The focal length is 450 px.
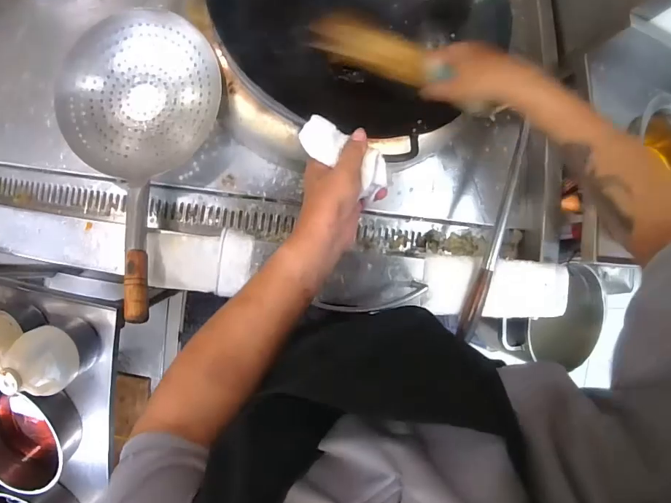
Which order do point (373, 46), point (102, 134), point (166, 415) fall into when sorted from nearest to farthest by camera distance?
point (166, 415)
point (373, 46)
point (102, 134)

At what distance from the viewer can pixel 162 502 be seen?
10.76 inches

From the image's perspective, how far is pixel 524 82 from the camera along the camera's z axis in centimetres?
43.0

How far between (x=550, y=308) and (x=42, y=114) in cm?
95.2

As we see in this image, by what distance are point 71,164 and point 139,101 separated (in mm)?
168

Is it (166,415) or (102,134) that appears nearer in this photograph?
(166,415)

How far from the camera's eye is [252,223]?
2.368ft

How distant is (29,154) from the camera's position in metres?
0.636

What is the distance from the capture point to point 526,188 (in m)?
0.823

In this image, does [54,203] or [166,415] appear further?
[54,203]

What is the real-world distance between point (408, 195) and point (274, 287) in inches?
16.66

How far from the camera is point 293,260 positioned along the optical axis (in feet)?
1.422

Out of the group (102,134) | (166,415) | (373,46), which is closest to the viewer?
(166,415)

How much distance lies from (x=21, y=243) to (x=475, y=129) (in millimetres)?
820

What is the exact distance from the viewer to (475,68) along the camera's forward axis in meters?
0.463

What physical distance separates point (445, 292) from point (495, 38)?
392mm

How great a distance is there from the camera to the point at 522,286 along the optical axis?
71.8 centimetres

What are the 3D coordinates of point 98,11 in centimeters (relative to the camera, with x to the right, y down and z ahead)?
(-42.9, -43.1, 64.5)

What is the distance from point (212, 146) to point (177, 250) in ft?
0.645

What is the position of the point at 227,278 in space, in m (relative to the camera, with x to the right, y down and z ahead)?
(-0.154, 0.041, 0.633)

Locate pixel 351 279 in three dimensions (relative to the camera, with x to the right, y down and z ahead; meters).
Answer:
(0.023, 0.042, 0.657)

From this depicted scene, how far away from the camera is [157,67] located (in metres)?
0.620
